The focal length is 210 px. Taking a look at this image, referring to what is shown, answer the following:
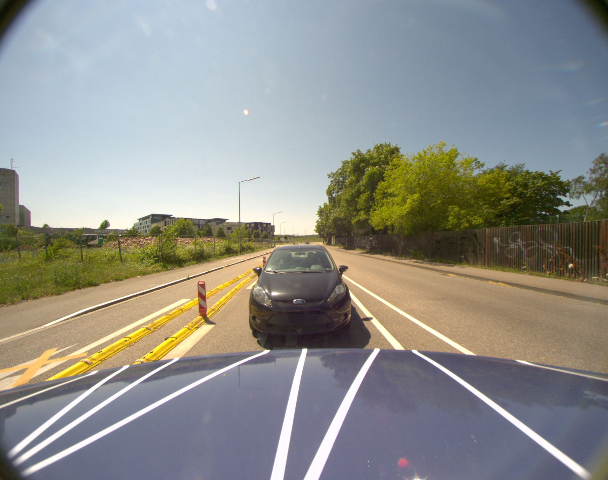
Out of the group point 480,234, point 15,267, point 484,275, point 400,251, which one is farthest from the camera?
point 400,251

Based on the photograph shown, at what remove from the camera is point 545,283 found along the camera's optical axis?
7659mm

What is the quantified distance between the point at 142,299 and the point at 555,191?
236 ft

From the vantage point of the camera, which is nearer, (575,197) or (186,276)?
(186,276)

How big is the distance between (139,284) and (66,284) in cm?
193

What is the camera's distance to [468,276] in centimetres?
936

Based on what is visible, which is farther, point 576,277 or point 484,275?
point 484,275

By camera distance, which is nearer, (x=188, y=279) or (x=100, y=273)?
(x=188, y=279)

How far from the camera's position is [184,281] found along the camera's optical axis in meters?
8.96

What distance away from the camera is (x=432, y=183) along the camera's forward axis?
14.6 metres

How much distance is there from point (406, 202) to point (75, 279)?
56.7 feet

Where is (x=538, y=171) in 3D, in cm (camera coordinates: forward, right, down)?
(4459, 4869, -1486)

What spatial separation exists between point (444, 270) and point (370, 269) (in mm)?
3751

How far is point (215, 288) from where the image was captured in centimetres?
791

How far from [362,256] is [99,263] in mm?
20346

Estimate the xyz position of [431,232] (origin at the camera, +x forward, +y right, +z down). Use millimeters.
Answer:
(15127, 8911, -672)

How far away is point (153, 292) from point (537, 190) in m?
69.3

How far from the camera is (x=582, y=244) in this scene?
740 centimetres

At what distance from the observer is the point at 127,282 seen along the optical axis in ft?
29.1

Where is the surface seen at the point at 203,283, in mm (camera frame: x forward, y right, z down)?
(8824, -4181, 1699)

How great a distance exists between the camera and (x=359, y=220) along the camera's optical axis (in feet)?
84.0

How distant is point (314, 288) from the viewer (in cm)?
345

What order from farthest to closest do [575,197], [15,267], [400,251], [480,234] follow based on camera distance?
[575,197], [400,251], [15,267], [480,234]
